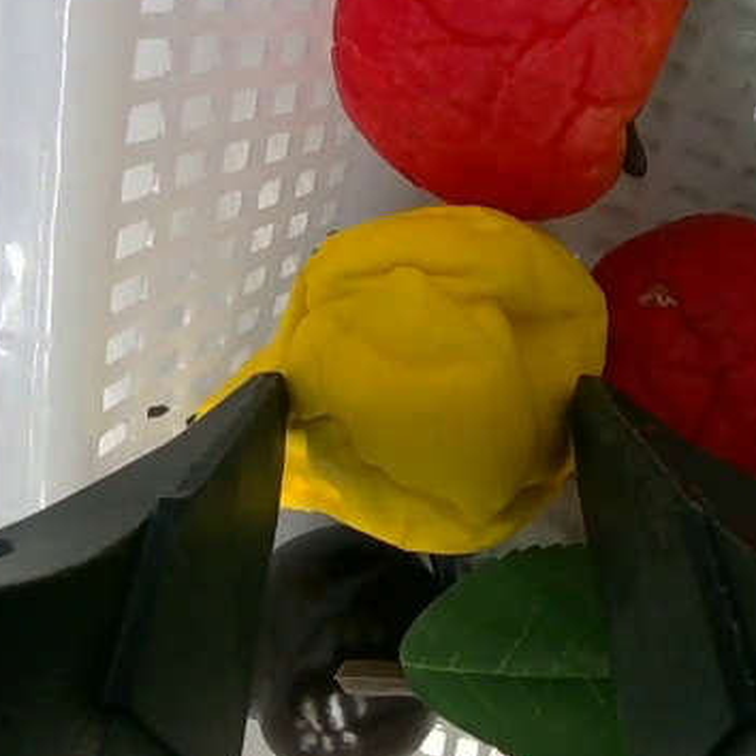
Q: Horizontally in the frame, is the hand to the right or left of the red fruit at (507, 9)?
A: left
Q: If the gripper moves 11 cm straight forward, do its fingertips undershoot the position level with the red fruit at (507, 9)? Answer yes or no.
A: no
